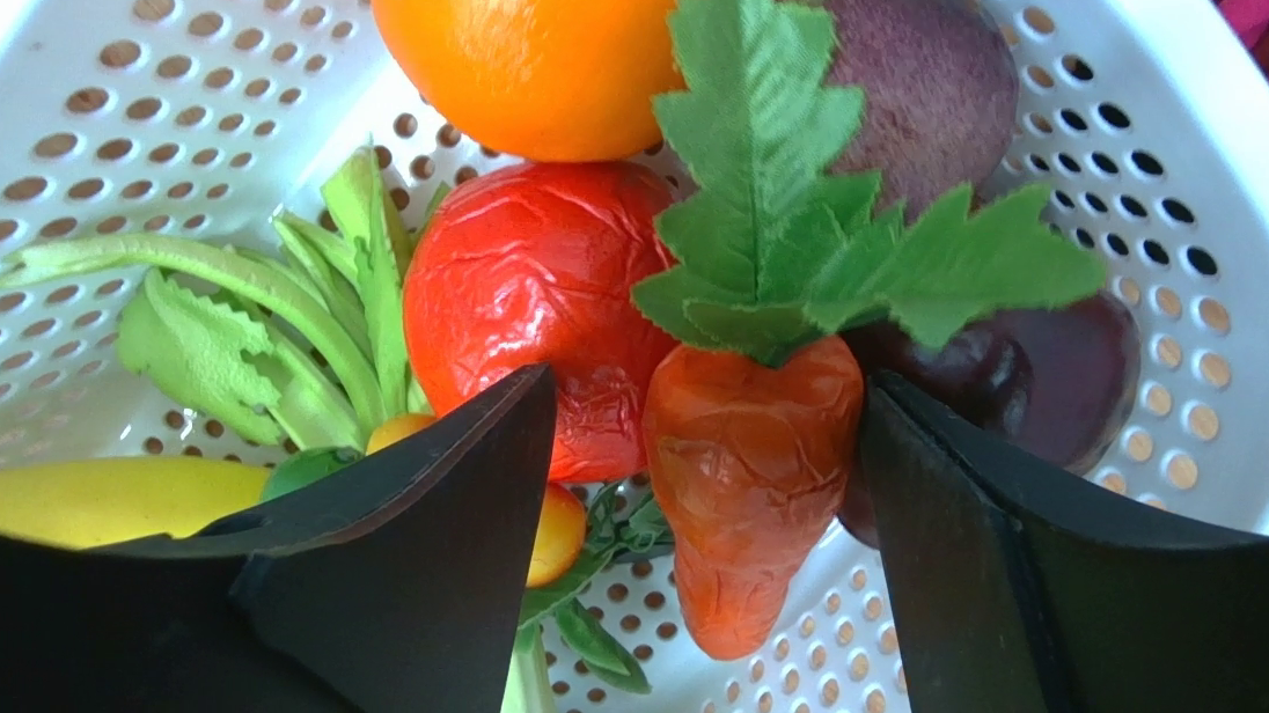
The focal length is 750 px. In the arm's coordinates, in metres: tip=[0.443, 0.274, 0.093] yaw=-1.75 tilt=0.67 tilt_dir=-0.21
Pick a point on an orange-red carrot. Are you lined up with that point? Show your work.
Orange-red carrot: at (749, 426)
Where the gripper would land if lowered vertically: (704, 380)
Offset right in the picture: about 0.008 m
Offset up in the picture: about 0.002 m
Picture right, in the arm's axes = (cos(yaw), sin(yaw)) = (cos(-1.75), sin(-1.75)) = (-0.178, -0.984)
Picture up, in the arm's axes = (-sin(yaw), cos(yaw)) = (0.984, -0.178)
Move = offset right * picture right + offset up * picture up = 0.008 * (-0.178, -0.984) + 0.002 * (0.984, -0.178) = (0.001, -0.008) m
Goal = tip + move = (0.443, 0.274) + (0.001, -0.008) = (0.444, 0.266) m
Length of the move = sqrt(0.001^2 + (-0.008)^2) = 0.008 m
Lined up (within 0.02 m)? 0.008 < 0.02, so yes
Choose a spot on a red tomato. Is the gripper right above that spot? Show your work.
Red tomato: at (538, 247)
Where the gripper would land if lowered vertically: (704, 380)
Offset right in the picture: about -0.033 m
Offset up in the picture: about 0.026 m
Picture right, in the arm's axes = (cos(yaw), sin(yaw)) = (cos(-1.75), sin(-1.75)) = (-0.178, -0.984)
Picture up, in the arm's axes = (-sin(yaw), cos(yaw)) = (0.984, -0.178)
Move = offset right * picture right + offset up * picture up = -0.033 * (-0.178, -0.984) + 0.026 * (0.984, -0.178) = (0.031, 0.028) m
Goal = tip + move = (0.443, 0.274) + (0.031, 0.028) = (0.474, 0.302) m
Length of the move = sqrt(0.031^2 + 0.028^2) = 0.042 m
Lined up (within 0.02 m)? 0.042 >= 0.02, so no
